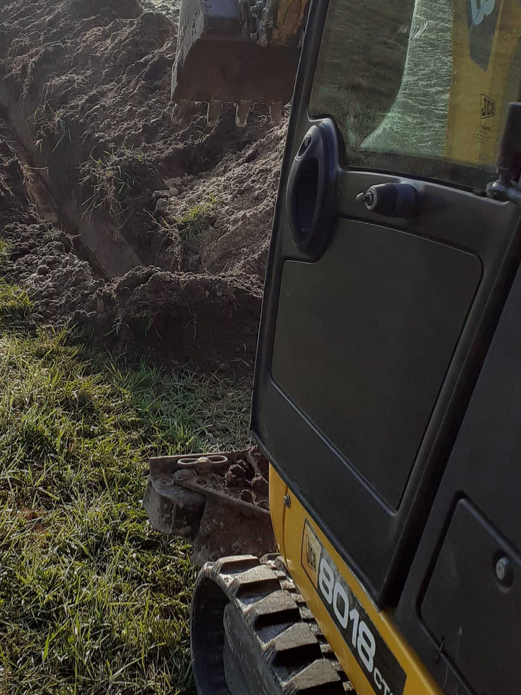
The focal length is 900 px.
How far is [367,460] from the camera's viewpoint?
1.79 meters

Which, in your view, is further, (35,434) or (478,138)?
(35,434)

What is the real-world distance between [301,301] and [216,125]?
425 centimetres

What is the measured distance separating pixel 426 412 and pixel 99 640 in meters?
1.76

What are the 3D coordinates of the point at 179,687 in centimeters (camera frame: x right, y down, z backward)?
(-25, 103, -283)

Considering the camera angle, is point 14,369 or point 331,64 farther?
point 14,369

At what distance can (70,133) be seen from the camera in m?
6.56

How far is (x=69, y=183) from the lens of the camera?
6.36 metres

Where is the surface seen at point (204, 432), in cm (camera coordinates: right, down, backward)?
(-25, 36, -395)

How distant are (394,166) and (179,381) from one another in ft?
8.79

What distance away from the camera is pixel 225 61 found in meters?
3.16

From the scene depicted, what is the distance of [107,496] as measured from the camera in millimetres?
3518

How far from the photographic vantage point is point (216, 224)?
5199 millimetres

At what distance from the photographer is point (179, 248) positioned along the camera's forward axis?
5.17 meters

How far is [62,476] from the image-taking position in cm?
361

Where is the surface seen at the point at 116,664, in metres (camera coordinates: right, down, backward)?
(-0.46, 0.99, -2.87)

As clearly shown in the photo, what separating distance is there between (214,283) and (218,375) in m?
0.50

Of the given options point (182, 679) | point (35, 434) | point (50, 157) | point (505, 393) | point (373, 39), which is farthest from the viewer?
point (50, 157)

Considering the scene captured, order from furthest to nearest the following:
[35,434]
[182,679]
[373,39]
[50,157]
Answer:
[50,157] > [35,434] > [182,679] > [373,39]

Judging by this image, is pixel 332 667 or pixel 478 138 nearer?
pixel 478 138

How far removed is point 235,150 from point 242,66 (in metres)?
2.73

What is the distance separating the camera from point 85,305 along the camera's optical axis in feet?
15.4

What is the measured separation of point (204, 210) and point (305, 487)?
3.48 m
